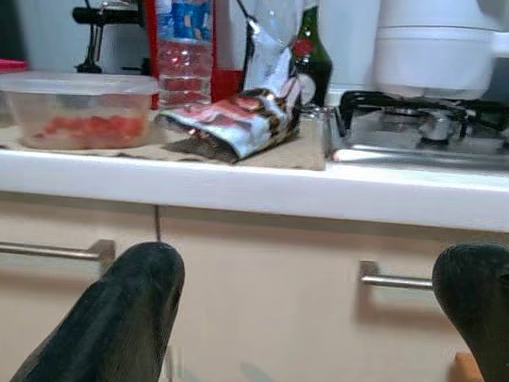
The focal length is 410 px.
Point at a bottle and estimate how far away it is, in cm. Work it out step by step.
Position in the image: (185, 54)
Opposite edges: (158, 51), (211, 51)
Apparent span = 211 − 158 = 53 px
Actual span ≈ 6.4 cm
Distance from the camera = focal length × actual span ÷ apparent span = 410 × 6.4 ÷ 53 = 49.5 cm
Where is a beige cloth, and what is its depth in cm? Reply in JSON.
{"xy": [301, 153], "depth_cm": 38.3}
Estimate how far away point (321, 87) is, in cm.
71.2
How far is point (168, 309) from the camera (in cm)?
9.0
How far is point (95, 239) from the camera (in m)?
0.38
